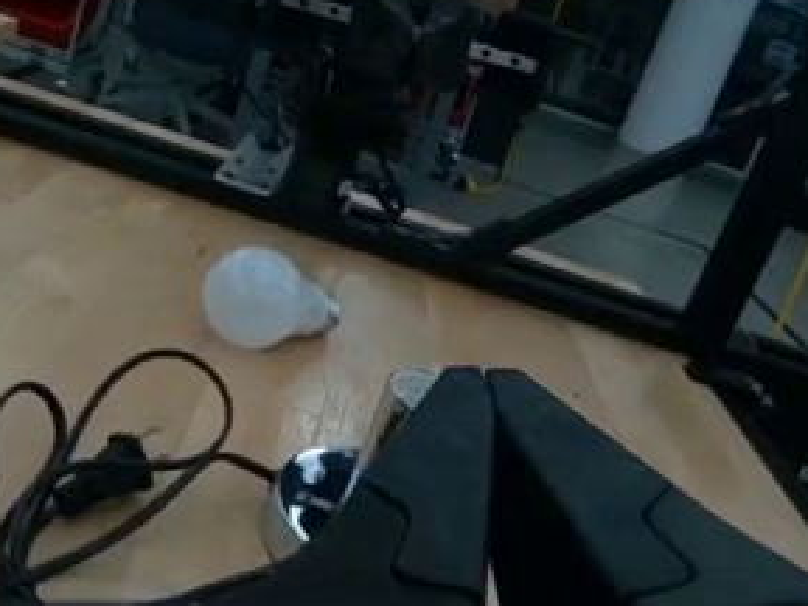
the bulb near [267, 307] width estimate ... 6.3cm
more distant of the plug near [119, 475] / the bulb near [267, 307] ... the bulb
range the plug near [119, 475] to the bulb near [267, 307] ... 17.6cm
